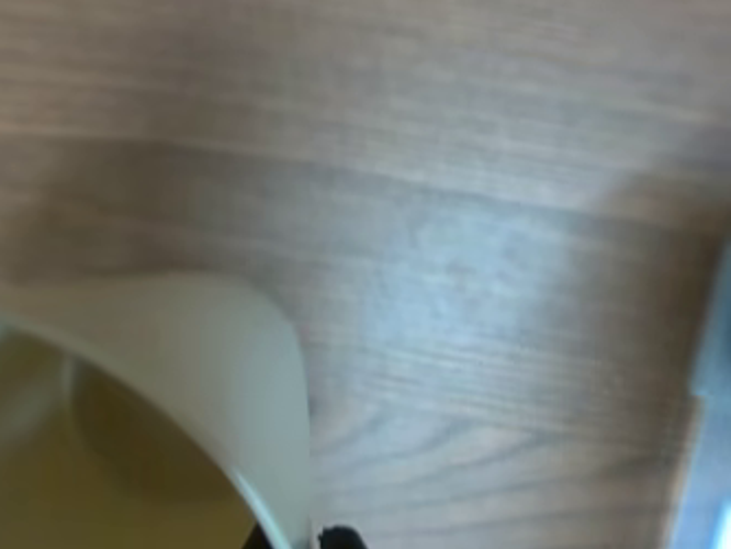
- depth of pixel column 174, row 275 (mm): 264
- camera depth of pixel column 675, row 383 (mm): 295
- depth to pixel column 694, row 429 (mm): 296
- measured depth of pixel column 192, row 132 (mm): 271
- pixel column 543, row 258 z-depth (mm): 288
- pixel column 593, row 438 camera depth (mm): 292
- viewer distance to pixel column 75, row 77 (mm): 266
